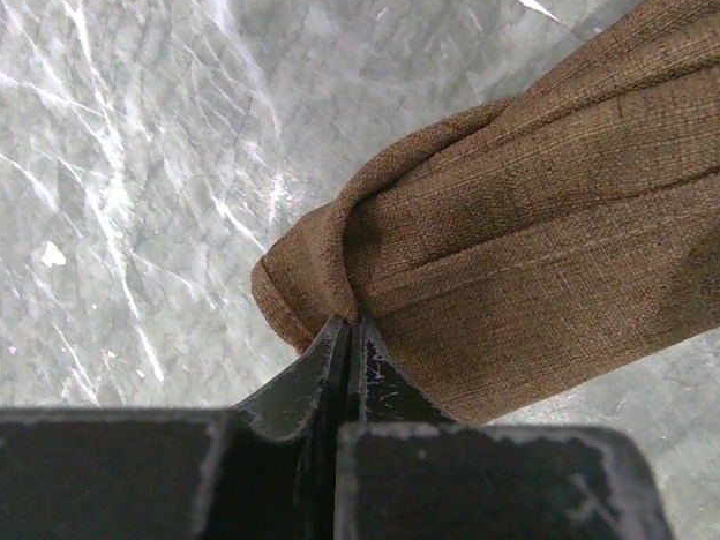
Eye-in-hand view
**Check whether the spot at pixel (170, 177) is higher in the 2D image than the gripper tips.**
Yes.

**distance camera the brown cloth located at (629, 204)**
0.123m.

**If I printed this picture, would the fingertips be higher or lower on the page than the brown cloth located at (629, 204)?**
Lower.

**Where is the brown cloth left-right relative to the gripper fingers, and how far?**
Right by 0.069m.

